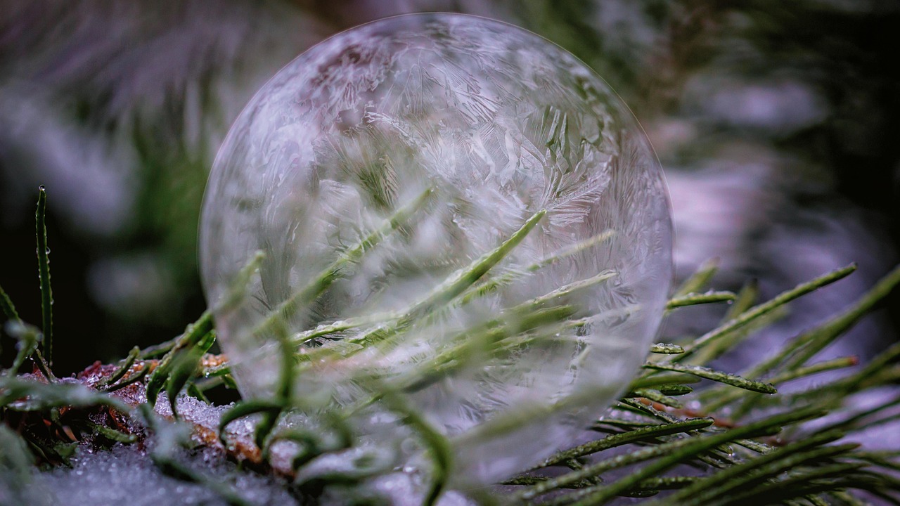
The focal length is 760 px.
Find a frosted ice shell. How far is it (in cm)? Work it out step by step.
Position in the image: (434, 216)
Opposite edges: (226, 144), (654, 332)
Apparent size = √((654 - 226)² + (332 - 144)²) = 467 px
Real size ≈ 6.4 cm
Depth = focal length · real size / apparent size = 760 · 6.4 / 467 = 10.4 cm
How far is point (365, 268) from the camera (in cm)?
10.2
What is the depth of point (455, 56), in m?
0.11
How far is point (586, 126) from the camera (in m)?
0.11
